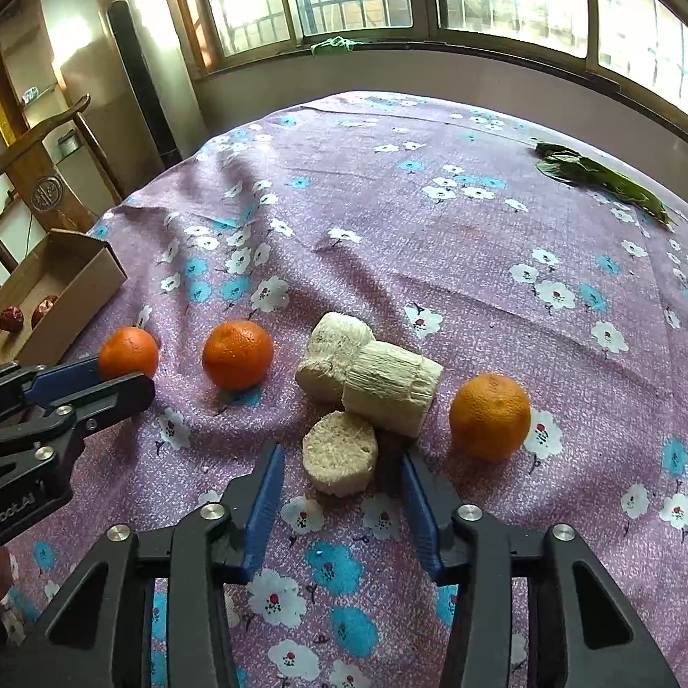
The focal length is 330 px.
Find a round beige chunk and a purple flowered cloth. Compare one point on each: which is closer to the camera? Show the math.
Round beige chunk: at (341, 447), depth ≈ 11.4 cm
Purple flowered cloth: at (411, 216), depth ≈ 21.6 cm
Compare the depths: 11.4 < 21.6
Answer: round beige chunk
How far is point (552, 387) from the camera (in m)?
0.132
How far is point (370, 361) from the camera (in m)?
0.116
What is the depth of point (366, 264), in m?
0.176
